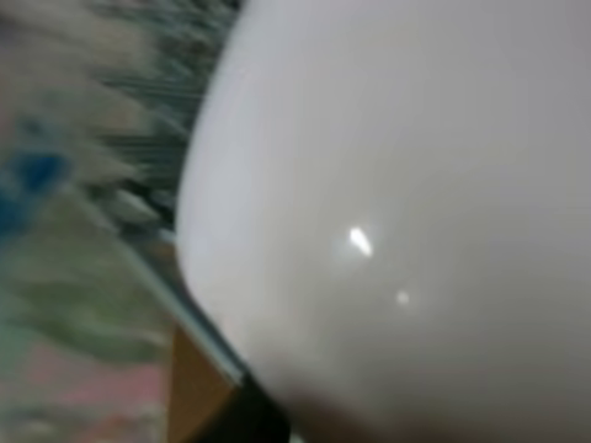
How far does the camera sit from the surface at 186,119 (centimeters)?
37.3 centimeters

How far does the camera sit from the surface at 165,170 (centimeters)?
39.4 centimeters

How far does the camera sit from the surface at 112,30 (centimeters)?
46.8 centimeters

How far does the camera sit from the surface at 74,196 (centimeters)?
52.1 centimeters

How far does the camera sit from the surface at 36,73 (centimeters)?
44.6 centimeters

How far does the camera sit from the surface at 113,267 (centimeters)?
59.2 centimeters

